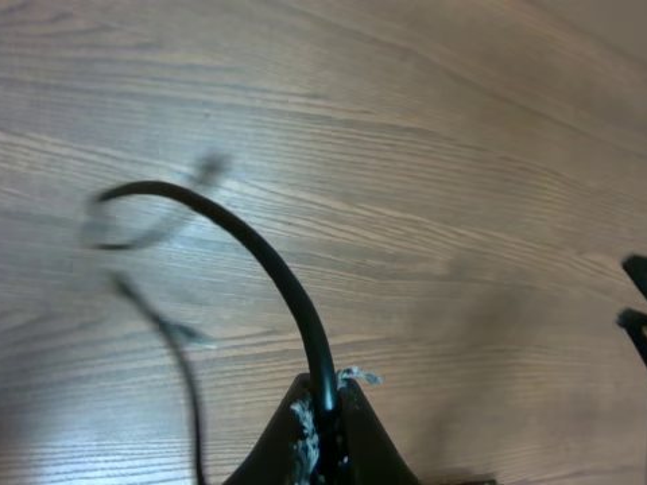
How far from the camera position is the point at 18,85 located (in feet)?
1.312

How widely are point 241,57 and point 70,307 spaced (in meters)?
0.314

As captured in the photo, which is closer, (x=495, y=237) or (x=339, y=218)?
(x=339, y=218)

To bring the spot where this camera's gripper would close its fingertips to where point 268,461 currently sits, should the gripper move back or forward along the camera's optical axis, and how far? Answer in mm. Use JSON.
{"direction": "back", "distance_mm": 36}

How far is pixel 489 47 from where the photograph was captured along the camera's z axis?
64.5 centimetres

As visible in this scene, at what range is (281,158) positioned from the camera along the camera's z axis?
50.7 centimetres

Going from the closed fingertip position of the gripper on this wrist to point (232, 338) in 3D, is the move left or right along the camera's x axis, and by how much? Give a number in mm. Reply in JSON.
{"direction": "left", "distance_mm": 101}

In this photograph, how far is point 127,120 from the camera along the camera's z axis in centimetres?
43.8

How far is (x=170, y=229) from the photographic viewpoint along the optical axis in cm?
45.7

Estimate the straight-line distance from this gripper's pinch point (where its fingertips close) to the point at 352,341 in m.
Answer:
0.463

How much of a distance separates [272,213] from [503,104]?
15.94 inches

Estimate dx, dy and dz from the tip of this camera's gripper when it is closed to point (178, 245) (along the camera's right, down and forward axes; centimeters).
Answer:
(-15.2, -3.0, 36.5)

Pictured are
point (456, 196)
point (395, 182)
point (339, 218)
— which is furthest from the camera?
point (456, 196)

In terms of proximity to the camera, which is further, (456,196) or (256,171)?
(456,196)

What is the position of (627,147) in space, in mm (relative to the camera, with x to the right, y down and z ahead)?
(563, -176, 791)

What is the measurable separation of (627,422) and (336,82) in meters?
0.810

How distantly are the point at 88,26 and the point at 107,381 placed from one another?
1.135 ft

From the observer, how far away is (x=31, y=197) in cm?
40.5

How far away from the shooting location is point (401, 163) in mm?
578

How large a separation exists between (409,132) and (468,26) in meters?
0.197

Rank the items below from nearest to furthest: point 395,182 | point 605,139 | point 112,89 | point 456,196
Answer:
point 112,89
point 395,182
point 456,196
point 605,139

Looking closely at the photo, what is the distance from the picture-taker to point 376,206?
0.562m

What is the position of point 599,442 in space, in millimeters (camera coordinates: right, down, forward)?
(492, 357, 762)

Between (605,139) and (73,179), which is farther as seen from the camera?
(605,139)

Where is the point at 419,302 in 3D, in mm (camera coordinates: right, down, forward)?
(131, 81, 592)

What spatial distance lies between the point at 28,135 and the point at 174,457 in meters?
0.348

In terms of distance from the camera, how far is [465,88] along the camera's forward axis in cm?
62.5
